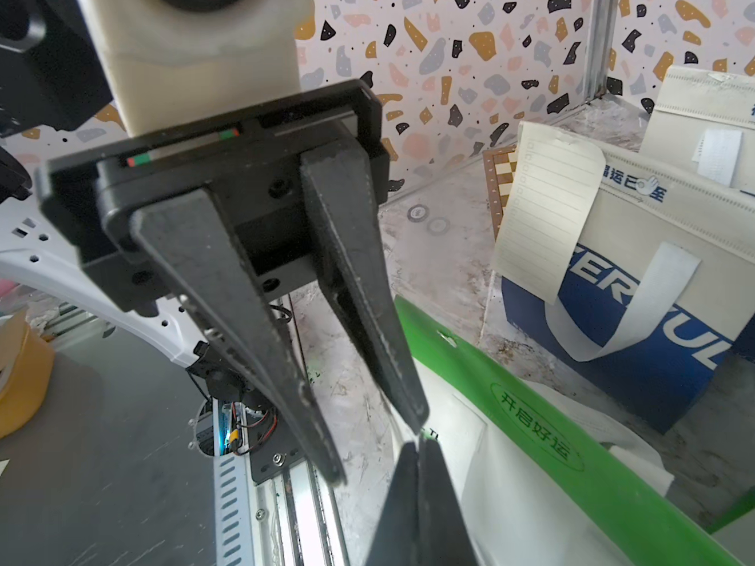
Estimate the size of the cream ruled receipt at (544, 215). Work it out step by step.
Physical size ≈ 13.5 cm
Opposite edges: (526, 289), (566, 132)
Size in the image = √((566 − 526)² + (289 − 132)²) = 162 px
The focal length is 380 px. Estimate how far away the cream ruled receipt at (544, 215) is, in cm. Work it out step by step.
Distance = focal length × physical size / size in the image = 380 × 13.5 / 162 = 31.7 cm
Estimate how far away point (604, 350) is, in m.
0.32
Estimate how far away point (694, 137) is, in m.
0.34
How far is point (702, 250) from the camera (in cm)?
25.4
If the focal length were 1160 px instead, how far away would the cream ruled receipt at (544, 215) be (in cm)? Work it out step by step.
Distance = focal length × physical size / size in the image = 1160 × 13.5 / 162 = 96.7 cm
